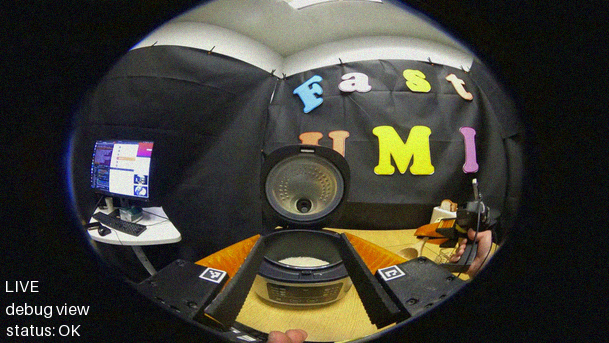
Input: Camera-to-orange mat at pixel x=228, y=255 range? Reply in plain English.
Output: I'd estimate 94 mm.
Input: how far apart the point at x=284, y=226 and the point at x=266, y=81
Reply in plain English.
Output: Close to 1217 mm.
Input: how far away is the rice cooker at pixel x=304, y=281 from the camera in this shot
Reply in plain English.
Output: 159 mm from the camera.
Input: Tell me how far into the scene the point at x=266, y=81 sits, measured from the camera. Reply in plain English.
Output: It's 1004 mm away.
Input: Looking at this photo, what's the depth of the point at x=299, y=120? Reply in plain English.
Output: I'd estimate 968 mm.
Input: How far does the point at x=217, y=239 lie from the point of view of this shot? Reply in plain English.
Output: The depth is 755 mm.
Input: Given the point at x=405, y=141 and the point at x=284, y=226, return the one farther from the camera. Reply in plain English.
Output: The point at x=405, y=141 is more distant.
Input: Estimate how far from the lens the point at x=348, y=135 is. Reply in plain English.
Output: 793 mm, roughly.
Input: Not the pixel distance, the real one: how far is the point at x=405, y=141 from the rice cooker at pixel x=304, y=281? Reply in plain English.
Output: That's roughly 765 mm.
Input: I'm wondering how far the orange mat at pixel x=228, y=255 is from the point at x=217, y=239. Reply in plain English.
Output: It's about 916 mm.
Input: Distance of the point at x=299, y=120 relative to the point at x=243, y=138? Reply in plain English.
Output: I'd say 396 mm.
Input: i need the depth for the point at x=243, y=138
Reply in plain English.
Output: Roughly 908 mm from the viewpoint.
